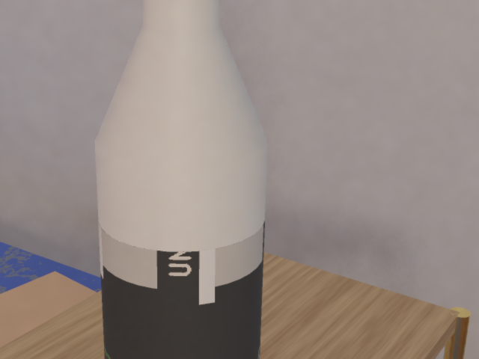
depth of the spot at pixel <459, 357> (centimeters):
57.3
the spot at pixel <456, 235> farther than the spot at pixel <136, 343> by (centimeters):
62.4
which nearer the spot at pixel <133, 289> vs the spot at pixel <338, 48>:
spot at pixel <133, 289>
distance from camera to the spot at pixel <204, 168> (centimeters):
30.3
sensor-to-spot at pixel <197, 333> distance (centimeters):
32.9
